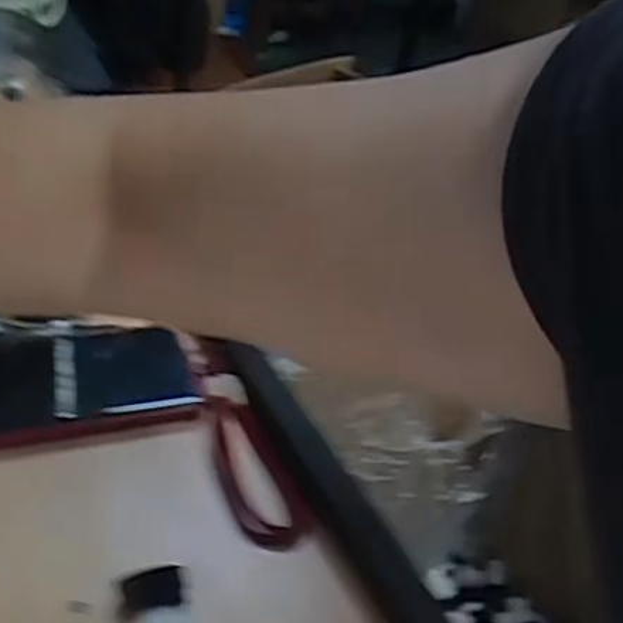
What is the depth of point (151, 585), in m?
0.388
